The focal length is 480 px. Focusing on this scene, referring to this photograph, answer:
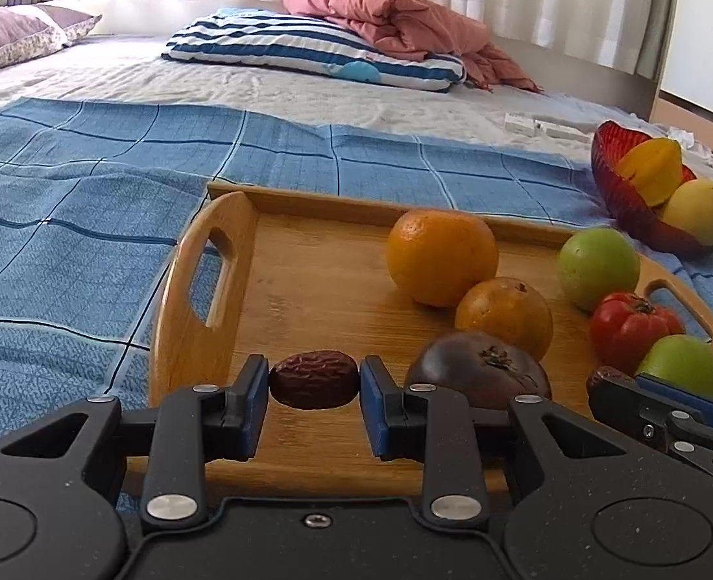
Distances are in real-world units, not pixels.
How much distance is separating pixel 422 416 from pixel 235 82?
884mm

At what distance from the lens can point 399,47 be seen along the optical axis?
3.329 feet

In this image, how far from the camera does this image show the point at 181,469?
7.0cm

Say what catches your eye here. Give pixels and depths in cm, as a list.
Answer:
- wrinkled reddish-brown date (313,389): 14.1 cm

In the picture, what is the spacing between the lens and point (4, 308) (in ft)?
0.75

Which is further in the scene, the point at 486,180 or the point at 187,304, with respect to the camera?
the point at 486,180

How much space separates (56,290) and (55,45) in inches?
49.92

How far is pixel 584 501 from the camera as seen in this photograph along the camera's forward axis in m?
0.06

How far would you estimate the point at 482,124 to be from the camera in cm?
84.9

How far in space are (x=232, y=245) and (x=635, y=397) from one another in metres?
0.24

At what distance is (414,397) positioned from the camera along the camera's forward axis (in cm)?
10.4

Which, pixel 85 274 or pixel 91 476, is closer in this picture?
pixel 91 476

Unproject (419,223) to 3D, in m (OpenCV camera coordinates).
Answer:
(0.036, -0.038, 0.276)

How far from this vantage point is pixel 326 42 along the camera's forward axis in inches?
39.47

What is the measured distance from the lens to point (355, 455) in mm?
201

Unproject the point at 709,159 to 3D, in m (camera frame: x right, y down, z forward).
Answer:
(1.049, -0.350, 1.104)

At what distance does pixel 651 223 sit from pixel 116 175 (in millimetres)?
546

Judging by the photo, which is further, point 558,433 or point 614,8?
point 614,8
